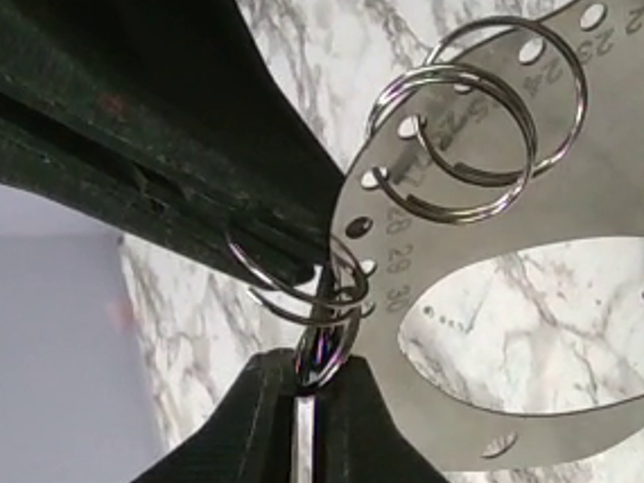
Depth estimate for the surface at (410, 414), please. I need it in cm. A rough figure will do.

About 17cm

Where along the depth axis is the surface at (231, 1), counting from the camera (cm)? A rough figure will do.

About 14cm

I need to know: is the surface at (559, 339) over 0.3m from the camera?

Yes

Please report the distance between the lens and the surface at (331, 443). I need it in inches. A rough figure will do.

About 4in

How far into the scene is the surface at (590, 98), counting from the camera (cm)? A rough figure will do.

About 13cm

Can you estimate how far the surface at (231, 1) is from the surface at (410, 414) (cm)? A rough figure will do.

About 8cm

